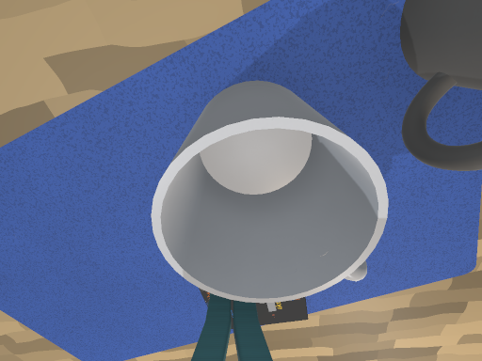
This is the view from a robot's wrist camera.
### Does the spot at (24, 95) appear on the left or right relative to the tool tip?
Left

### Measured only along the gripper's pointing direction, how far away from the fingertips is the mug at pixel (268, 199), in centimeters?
About 4.3 cm

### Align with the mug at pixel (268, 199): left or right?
Right

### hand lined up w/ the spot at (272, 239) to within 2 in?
Yes

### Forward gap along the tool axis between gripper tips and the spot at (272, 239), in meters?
About 0.006 m

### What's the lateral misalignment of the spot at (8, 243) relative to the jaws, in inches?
Left 7.3 in

